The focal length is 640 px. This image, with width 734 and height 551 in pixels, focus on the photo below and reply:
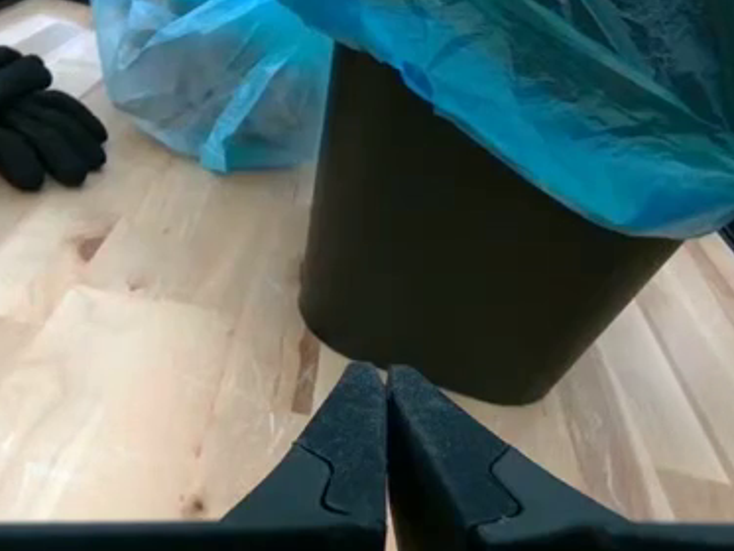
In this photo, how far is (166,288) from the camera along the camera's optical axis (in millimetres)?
339

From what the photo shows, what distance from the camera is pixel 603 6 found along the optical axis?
0.679 ft

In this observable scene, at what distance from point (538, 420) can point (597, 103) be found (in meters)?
0.180

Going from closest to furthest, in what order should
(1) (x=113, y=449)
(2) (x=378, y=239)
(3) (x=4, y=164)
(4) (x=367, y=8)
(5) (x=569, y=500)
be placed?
1. (5) (x=569, y=500)
2. (4) (x=367, y=8)
3. (1) (x=113, y=449)
4. (2) (x=378, y=239)
5. (3) (x=4, y=164)

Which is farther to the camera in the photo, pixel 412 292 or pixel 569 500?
pixel 412 292

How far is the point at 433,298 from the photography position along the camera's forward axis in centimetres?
30.0

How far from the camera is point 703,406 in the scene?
390 mm

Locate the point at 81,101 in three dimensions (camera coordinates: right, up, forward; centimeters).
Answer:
(-22.4, 13.7, 49.0)

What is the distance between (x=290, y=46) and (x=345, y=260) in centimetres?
19.6

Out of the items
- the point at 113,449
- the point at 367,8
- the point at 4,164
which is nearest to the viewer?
the point at 367,8

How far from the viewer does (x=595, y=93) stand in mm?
218

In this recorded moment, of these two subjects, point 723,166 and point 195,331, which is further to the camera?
point 195,331

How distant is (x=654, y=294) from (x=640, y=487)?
0.685 ft

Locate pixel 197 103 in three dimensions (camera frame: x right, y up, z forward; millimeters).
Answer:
(-120, 121, 445)

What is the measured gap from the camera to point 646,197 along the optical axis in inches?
8.91

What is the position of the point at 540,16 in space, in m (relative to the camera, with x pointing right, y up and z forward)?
(0.054, 0.082, 0.205)

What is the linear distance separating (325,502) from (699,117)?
214 mm

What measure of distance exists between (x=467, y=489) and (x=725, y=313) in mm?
502

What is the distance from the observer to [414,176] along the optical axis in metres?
0.262

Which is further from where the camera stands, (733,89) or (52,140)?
(52,140)

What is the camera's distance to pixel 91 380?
0.275m

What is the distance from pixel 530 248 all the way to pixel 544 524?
0.223 metres

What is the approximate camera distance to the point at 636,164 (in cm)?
22.4
